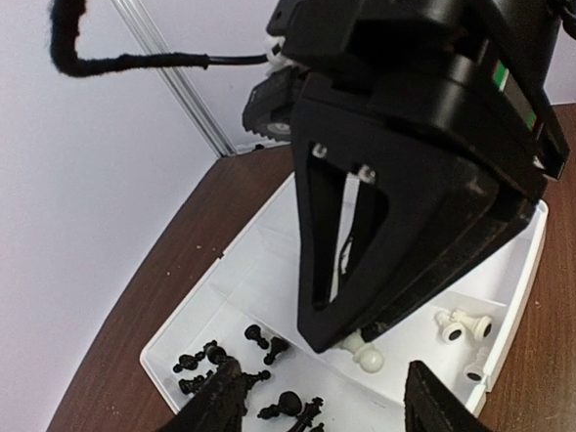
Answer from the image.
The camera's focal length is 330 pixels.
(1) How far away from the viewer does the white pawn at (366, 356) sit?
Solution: By my estimate, the white pawn at (366, 356) is 98 millimetres from the camera.
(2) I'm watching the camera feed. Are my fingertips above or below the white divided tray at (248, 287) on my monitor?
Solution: In the 2D image, the fingertips are below the white divided tray at (248, 287).
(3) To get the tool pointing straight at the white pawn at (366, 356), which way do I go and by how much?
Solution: You point straight at the white pawn at (366, 356) after moving 13 millimetres right and 3 millimetres up.
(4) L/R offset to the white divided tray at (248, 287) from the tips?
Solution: The lateral move that lines the hand up with the white divided tray at (248, 287) is 79 millimetres left.
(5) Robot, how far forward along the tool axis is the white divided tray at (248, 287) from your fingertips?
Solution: The remaining forward travel before the fingers are even with the white divided tray at (248, 287) is 202 millimetres.
